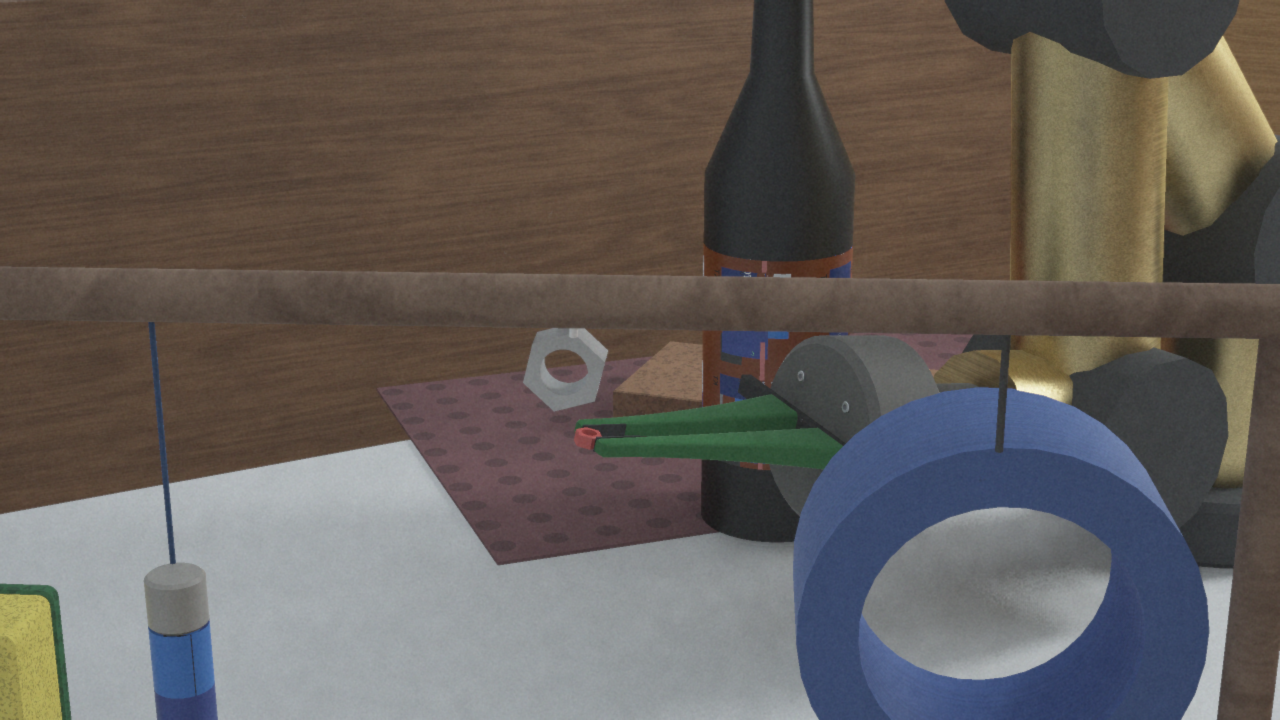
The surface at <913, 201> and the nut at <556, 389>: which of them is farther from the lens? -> The surface at <913, 201>
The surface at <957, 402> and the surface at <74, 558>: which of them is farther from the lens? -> The surface at <74, 558>
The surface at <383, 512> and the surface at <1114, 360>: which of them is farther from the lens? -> The surface at <383, 512>
